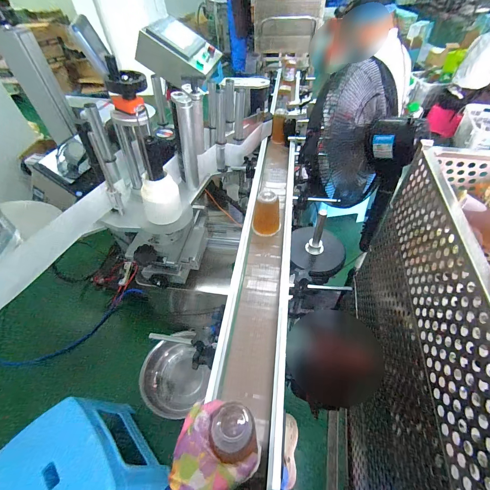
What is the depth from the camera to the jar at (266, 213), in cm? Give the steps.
Edges: (266, 190), (266, 236)
Real span parallel to the image plane ≈ 13.7 cm
Apparent span = 236 − 190 = 46 px
Focal length ≈ 260 px
Distance from the camera = focal length × real span / apparent span = 260 × 13.7 / 46 = 77.4 cm
